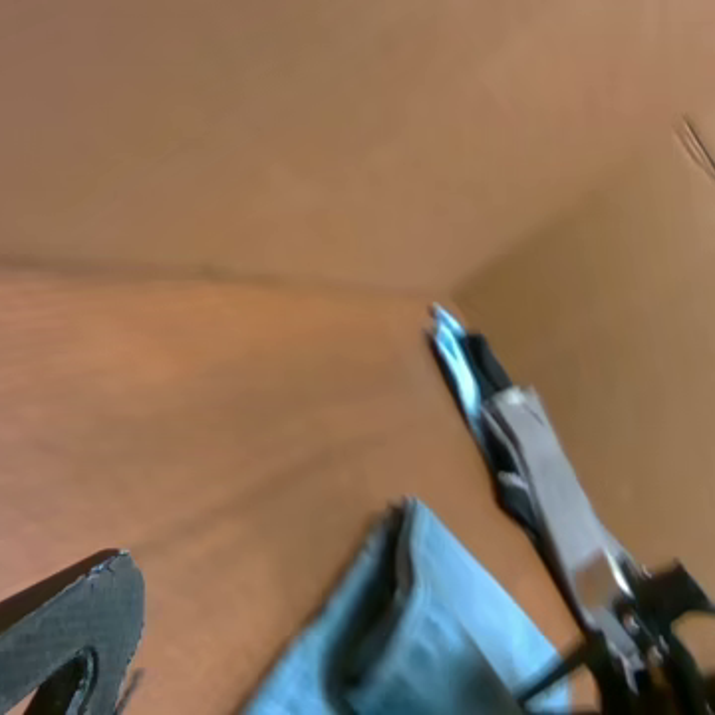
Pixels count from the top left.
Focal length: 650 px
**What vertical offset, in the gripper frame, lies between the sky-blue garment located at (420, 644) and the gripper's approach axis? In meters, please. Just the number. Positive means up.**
-0.233

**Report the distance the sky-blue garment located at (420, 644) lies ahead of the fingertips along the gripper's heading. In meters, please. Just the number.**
0.185

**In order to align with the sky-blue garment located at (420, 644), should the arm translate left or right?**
left

